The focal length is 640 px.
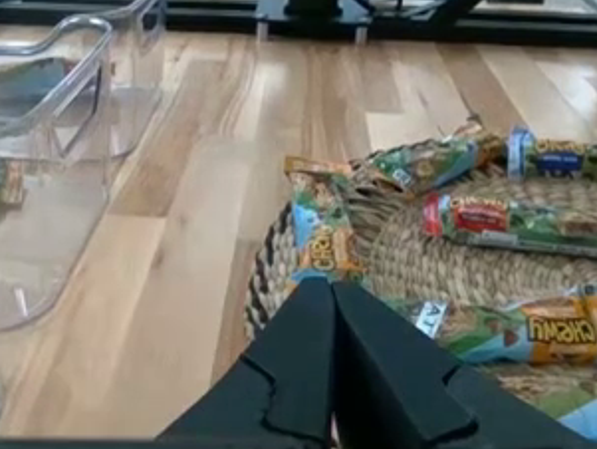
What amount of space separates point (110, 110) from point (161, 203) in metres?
0.065

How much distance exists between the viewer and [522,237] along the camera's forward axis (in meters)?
0.360

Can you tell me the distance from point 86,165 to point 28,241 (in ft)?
0.198

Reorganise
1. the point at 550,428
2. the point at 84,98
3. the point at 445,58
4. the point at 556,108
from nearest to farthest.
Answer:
1. the point at 550,428
2. the point at 84,98
3. the point at 556,108
4. the point at 445,58

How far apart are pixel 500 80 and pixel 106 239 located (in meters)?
0.426

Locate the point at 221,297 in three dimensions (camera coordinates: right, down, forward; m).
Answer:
(-0.040, 0.037, 0.331)

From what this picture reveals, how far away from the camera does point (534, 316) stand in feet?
0.955

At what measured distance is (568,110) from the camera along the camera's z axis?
0.566 metres

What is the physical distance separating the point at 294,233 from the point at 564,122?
309 millimetres

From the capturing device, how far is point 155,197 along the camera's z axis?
409mm

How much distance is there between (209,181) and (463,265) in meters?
0.176

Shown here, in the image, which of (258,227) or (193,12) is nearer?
(258,227)

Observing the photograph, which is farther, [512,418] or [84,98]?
[84,98]

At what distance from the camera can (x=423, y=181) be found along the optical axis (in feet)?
1.331

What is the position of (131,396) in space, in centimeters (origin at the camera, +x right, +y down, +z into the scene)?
(-7.1, 7.3, 27.3)

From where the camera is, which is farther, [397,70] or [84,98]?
[397,70]

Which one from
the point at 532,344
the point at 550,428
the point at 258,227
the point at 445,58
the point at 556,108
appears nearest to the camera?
the point at 550,428

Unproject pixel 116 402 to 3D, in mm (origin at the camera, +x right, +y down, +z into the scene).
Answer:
(-77, 74, 269)

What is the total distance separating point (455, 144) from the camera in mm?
436

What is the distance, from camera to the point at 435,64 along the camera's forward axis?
649 mm

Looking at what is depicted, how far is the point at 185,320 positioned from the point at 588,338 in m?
0.184

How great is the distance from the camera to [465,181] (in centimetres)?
43.2

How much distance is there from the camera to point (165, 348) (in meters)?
0.297
